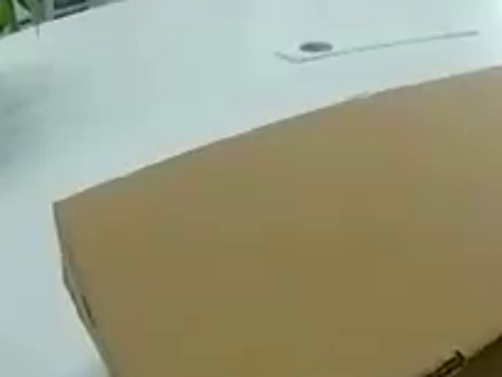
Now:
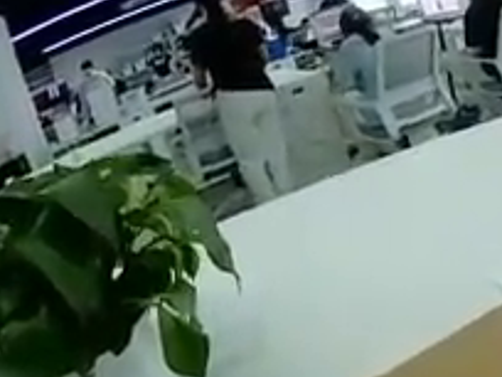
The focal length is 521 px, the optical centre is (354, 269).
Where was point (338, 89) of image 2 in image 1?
out of view
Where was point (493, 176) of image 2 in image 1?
out of view
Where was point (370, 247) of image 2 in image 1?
[175, 31]
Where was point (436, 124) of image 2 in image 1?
out of view
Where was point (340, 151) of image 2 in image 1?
hidden
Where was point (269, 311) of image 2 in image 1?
[67, 72]
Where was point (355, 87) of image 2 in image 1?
out of view
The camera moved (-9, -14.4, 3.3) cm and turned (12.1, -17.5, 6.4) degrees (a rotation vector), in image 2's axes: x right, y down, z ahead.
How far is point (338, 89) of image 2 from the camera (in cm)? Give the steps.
Same point in image 1: out of view, so can't triangulate
Depth ~ 291.1 cm
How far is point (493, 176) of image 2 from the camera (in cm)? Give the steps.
Same point in image 1: out of view, so can't triangulate
Depth ~ 86.9 cm
